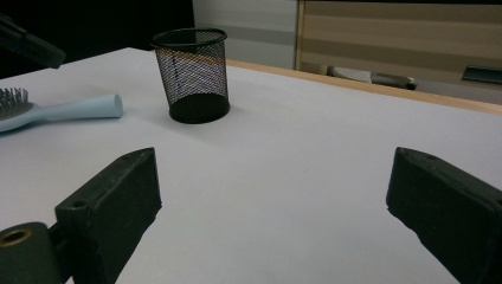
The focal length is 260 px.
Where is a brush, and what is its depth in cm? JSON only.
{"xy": [59, 109], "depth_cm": 32.9}
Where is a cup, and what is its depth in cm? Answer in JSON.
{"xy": [193, 76], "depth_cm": 29.1}
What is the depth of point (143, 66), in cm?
53.3
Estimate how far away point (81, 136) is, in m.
0.31
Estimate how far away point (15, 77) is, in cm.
49.8
